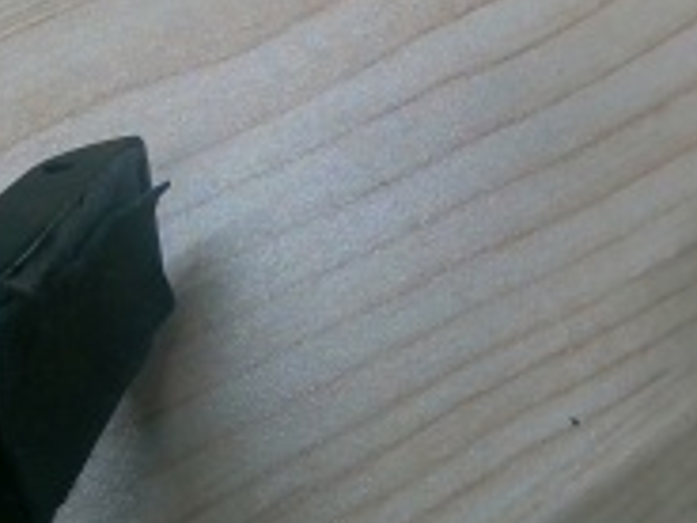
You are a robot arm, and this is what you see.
Question: Depth of pixel 573,486 from the viewer?
Answer: 3.9 inches

Question: How do pixel 5,426 and pixel 320,305 compare, which is closer to the camera?
Answer: pixel 5,426

Question: Work out how far pixel 293,100 is from the camera's viewpoint.
Answer: 4.8 inches

Question: Tell me the distance from the viewpoint to pixel 611,176.
Answer: 4.4 inches

